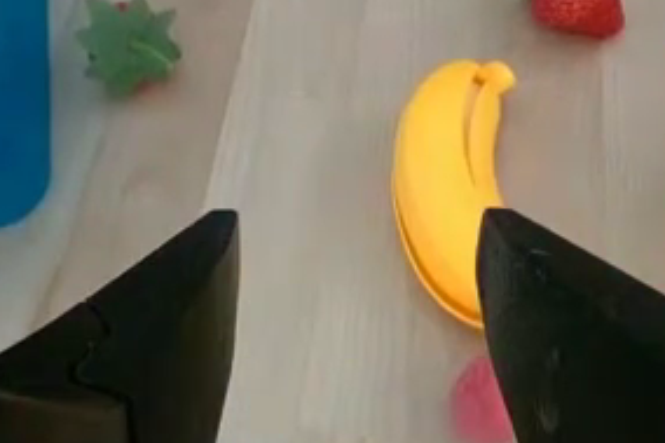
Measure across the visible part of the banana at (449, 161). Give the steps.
Real span ≈ 8.2 cm
Edge pixels: (436, 302), (459, 61)
Span in pixels = √((459 − 436)² + (302 − 61)²) = 242 px
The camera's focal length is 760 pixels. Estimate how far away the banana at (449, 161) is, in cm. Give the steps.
Depth = focal length × real span ÷ span in pixels = 760 × 8.2 ÷ 242 = 25.8 cm
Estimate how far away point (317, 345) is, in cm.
24.5
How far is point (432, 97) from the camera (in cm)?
25.4
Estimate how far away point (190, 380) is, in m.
0.076
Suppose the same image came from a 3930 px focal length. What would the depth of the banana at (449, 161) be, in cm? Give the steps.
Depth = focal length × real span ÷ span in pixels = 3930 × 8.2 ÷ 242 = 133.2 cm
